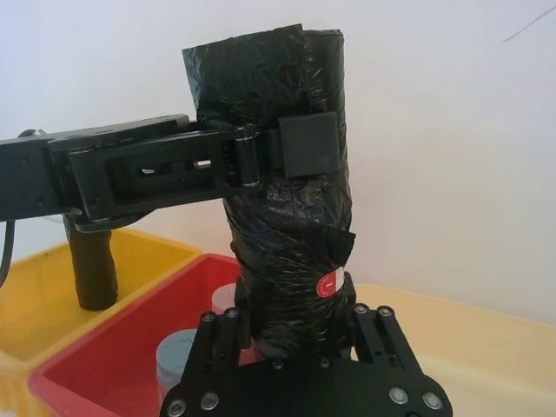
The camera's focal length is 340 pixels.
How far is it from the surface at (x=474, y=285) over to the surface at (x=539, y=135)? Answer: Roughly 18.5 centimeters in a straight line.
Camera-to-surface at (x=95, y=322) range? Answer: Approximately 31.5 centimeters.
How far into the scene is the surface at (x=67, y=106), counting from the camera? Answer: It's roughly 56.4 centimeters from the lens.
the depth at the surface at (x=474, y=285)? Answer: Roughly 41.7 centimeters from the viewpoint.
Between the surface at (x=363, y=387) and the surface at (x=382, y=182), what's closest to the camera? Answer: The surface at (x=363, y=387), I think.
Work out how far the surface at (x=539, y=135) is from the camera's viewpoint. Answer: 35.7 centimeters, roughly.
